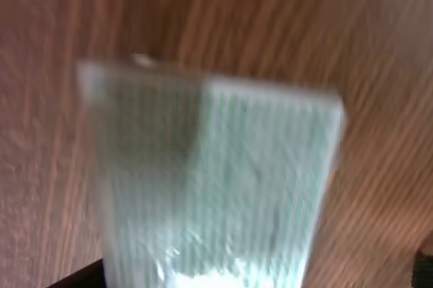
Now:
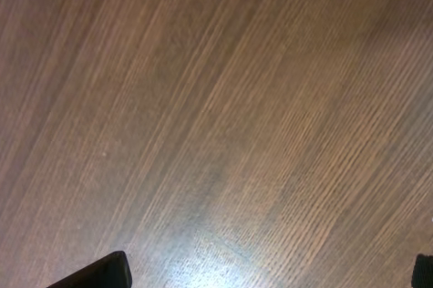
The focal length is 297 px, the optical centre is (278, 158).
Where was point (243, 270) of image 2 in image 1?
out of view
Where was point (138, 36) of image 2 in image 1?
out of view
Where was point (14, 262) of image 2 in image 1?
out of view
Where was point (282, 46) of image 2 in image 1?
out of view
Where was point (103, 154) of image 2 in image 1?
out of view
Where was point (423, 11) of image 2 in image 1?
out of view
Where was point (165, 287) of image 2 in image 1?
out of view
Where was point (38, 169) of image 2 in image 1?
out of view
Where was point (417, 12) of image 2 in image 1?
out of view
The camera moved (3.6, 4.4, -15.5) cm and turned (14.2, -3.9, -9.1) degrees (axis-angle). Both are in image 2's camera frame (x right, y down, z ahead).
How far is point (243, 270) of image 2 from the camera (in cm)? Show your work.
Match in image 1: out of view, so can't triangulate
Depth ≈ 25.4 cm
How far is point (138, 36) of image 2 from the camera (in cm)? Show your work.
Match in image 1: out of view, so can't triangulate
Depth ≈ 24.4 cm
